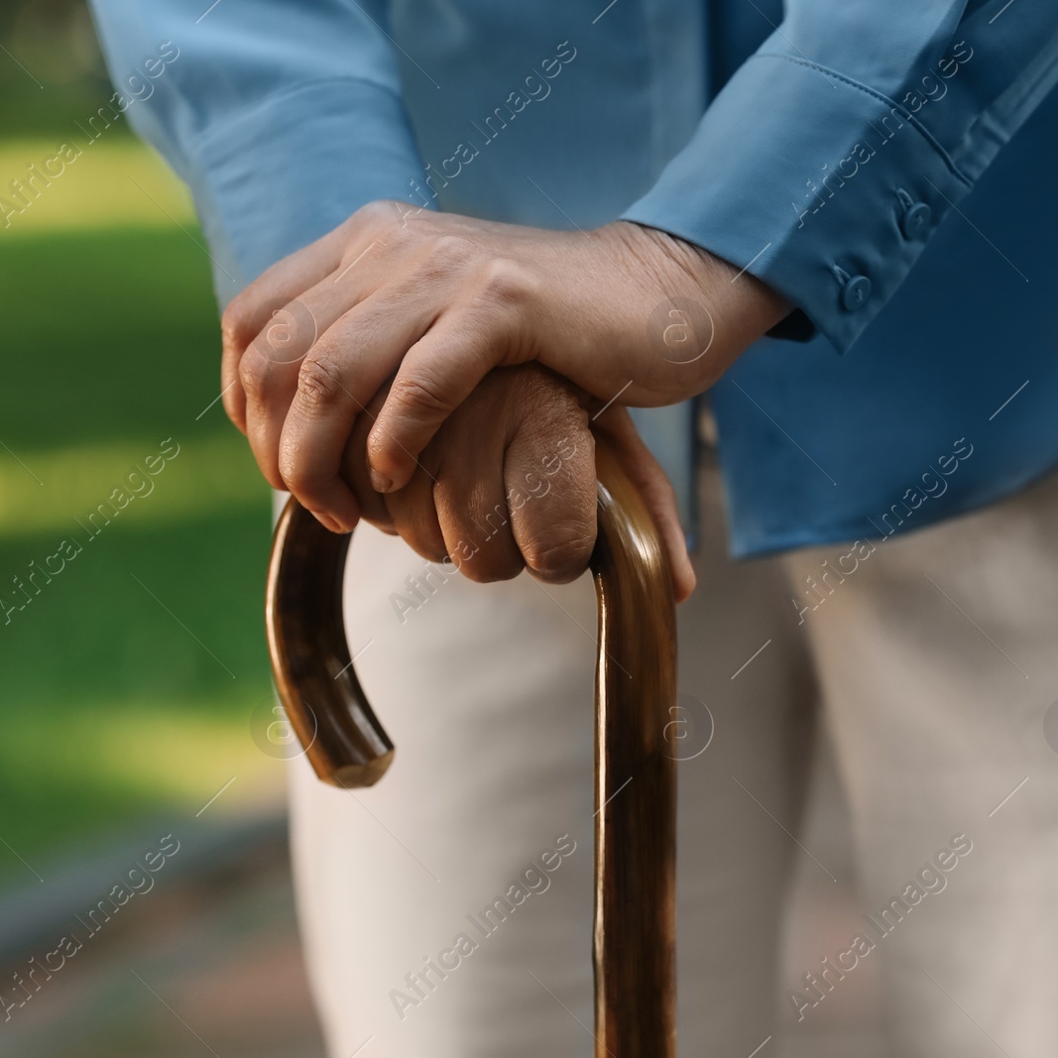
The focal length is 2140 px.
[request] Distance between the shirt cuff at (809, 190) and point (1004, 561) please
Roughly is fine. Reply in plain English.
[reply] Roughly 162 mm in a straight line.
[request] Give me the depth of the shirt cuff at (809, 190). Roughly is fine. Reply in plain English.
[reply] I'd estimate 595 mm.
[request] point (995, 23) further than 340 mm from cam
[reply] yes
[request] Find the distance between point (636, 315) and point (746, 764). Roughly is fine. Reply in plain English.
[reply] Roughly 229 mm.
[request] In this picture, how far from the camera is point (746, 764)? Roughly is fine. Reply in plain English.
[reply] It's 756 mm away.
